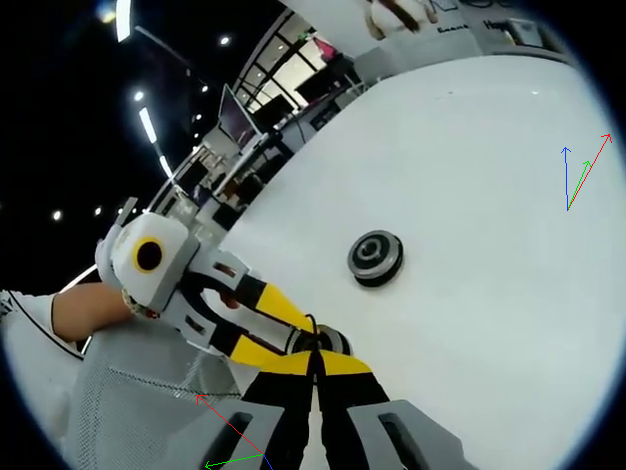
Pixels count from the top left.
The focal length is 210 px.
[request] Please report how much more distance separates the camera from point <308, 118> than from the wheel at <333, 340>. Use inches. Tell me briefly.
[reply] Point <308, 118> is more remote from the camera than the wheel at <333, 340> by 64.7 in.
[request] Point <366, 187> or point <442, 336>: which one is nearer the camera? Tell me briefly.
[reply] Of point <442, 336> and point <366, 187>, the one nearer the lens is point <442, 336>.
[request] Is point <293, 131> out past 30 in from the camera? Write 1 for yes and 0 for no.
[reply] 1
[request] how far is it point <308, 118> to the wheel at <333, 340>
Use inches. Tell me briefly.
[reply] Measured in 3D, the distance from point <308, 118> to the wheel at <333, 340> is 83.8 in.
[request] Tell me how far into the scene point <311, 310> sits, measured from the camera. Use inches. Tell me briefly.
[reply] Measured from the camera, point <311, 310> is 7.2 in away.
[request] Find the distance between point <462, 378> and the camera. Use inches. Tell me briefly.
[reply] Point <462, 378> is at a depth of 3.0 in.
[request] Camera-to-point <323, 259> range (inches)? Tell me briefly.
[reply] Seen from the camera, point <323, 259> lies at a depth of 8.5 in.
